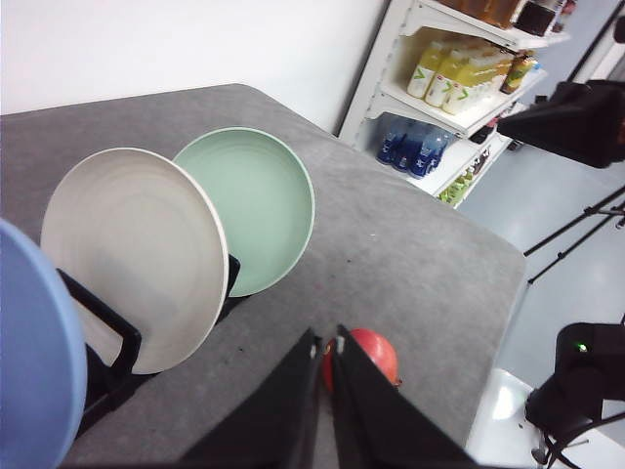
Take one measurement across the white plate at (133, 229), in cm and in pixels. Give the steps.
True span ≈ 19.9 cm
Opposite edges: (81, 163), (207, 334)
Span in pixels = √((207 − 81)² + (334 − 163)²) = 212 px
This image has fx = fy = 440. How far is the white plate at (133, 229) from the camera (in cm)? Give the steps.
Depth = focal length × true span ÷ span in pixels = 440 × 19.9 ÷ 212 = 41.3 cm
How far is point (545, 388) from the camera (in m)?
0.556
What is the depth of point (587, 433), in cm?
55.6
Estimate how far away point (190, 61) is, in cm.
96.0
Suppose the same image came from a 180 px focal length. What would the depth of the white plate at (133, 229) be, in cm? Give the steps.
Depth = focal length × true span ÷ span in pixels = 180 × 19.9 ÷ 212 = 16.9 cm
